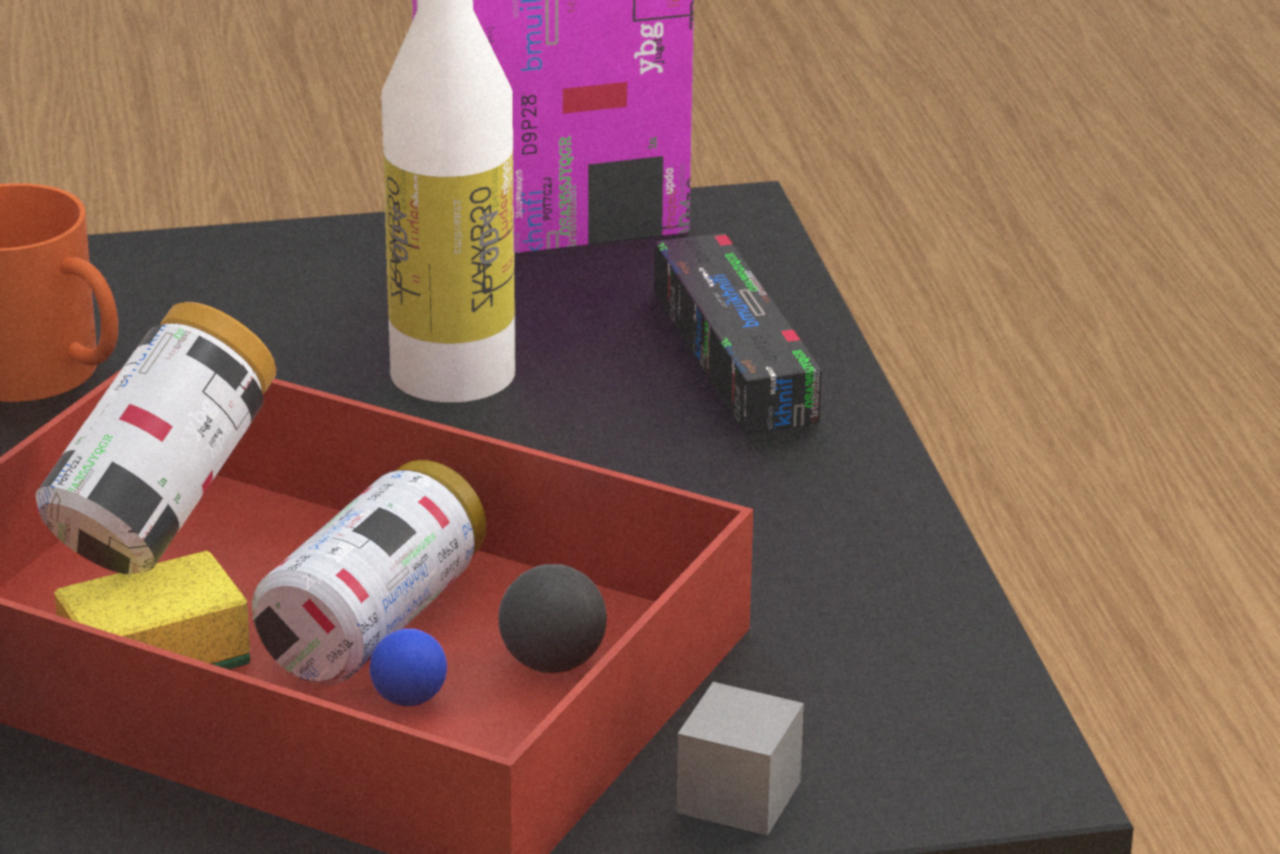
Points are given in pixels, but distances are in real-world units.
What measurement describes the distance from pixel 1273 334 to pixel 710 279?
1872 millimetres

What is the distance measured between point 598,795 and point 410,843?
0.10 m

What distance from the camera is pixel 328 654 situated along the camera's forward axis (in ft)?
5.43

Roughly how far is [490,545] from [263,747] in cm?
25.8

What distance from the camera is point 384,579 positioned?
65.59 inches

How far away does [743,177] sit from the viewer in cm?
410.4

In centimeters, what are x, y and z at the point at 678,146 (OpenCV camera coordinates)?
(2.5, -18.3, 211.7)

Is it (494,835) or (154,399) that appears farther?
(154,399)

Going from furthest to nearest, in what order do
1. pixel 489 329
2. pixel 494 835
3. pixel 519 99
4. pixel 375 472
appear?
pixel 519 99 → pixel 489 329 → pixel 375 472 → pixel 494 835

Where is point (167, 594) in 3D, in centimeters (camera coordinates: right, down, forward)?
(-24.5, 8.7, 168.1)

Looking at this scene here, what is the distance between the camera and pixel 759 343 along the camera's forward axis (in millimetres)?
1939

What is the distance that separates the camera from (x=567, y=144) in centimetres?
209.3

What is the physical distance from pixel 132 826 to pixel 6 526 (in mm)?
242

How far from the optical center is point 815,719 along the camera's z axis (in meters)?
1.67

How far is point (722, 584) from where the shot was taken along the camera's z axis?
1686 millimetres

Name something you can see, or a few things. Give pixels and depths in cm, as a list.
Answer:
- mug (48,295): 191.9 cm
- jar (157,439): 166.5 cm

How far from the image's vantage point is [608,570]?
176.0cm

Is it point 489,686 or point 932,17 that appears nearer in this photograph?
point 489,686
